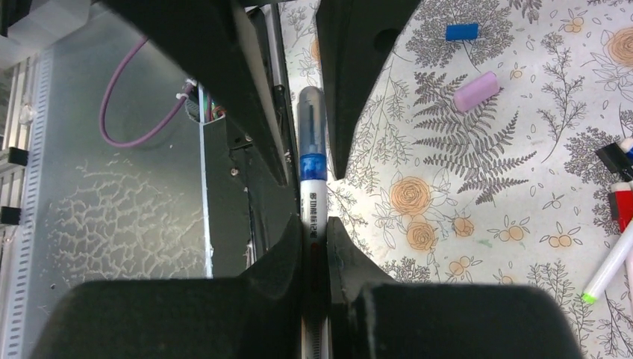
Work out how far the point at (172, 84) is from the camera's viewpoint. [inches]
~19.0 in.
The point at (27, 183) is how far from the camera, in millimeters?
~556 mm.
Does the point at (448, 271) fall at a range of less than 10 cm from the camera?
No.
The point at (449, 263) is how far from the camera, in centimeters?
~30.0 cm.
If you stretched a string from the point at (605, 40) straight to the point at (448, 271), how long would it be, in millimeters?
~258 mm.
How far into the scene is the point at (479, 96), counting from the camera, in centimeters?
~31.1 cm.
